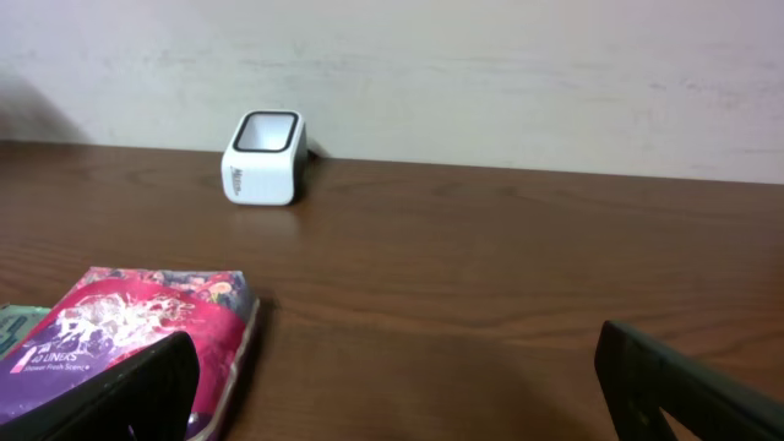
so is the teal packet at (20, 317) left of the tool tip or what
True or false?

True

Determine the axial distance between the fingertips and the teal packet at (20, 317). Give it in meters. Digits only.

0.152

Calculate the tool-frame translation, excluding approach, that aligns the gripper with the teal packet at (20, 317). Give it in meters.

left: 0.263 / down: 0.110

